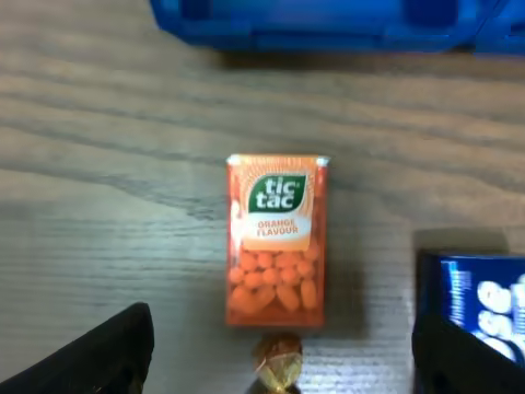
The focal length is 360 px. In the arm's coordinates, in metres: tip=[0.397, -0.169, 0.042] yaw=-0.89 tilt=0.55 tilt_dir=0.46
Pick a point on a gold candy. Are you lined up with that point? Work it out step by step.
Gold candy: at (278, 361)
Going straight down, the gripper lands at: (269, 300)
Gap right in the picture ≈ 0.004 m
Gap up in the picture ≈ -0.025 m
Picture right, in the arm's axes = (cos(yaw), sin(yaw)) = (cos(-0.89), sin(-0.89)) = (0.629, -0.777)
Picture up, in the arm's axes = (-sin(yaw), cos(yaw)) = (0.777, 0.629)
Move = gap right × picture right + gap up × picture up = 0.004 × (0.629, -0.777) + (-0.025) × (0.777, 0.629) = (-0.017, -0.019) m
Goal = tip + move = (0.397, -0.169) + (-0.017, -0.019) = (0.380, -0.188) m
Length of the move = √((-0.017)² + (-0.019)²) = 0.025 m
Lined up (within 0.02 m)? 0.025 ≥ 0.02, so no
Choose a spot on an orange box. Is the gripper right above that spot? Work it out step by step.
Orange box: at (275, 241)
Going straight down, the gripper lands at: (269, 300)
Gap right in the picture ≈ 0.001 m
Gap up in the picture ≈ 0.022 m
Picture right, in the arm's axes = (cos(yaw), sin(yaw)) = (cos(-0.89), sin(-0.89)) = (0.629, -0.777)
Picture up, in the arm's axes = (-sin(yaw), cos(yaw)) = (0.777, 0.629)
Move = gap right × picture right + gap up × picture up = 0.001 × (0.629, -0.777) + 0.022 × (0.777, 0.629) = (0.018, 0.013) m
Goal = tip + move = (0.397, -0.169) + (0.018, 0.013) = (0.415, -0.156) m
Length of the move = √(0.018² + 0.013²) = 0.022 m
Lined up (within 0.02 m)? 0.022 ≥ 0.02, so no
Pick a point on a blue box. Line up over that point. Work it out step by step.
Blue box: at (480, 312)
Going straight down, the gripper lands at: (269, 300)
Gap right in the picture ≈ 0.073 m
Gap up in the picture ≈ -0.001 m
Picture right, in the arm's axes = (cos(yaw), sin(yaw)) = (cos(-0.89), sin(-0.89)) = (0.629, -0.777)
Picture up, in the arm's axes = (-sin(yaw), cos(yaw)) = (0.777, 0.629)
Move = gap right × picture right + gap up × picture up = 0.073 × (0.629, -0.777) + (-0.001) × (0.777, 0.629) = (0.045, -0.057) m
Goal = tip + move = (0.397, -0.169) + (0.045, -0.057) = (0.442, -0.226) m
Length of the move = √(0.045² + (-0.057)²) = 0.073 m
Already lined up (within 0.02 m)? 0.073 ≥ 0.02, so no
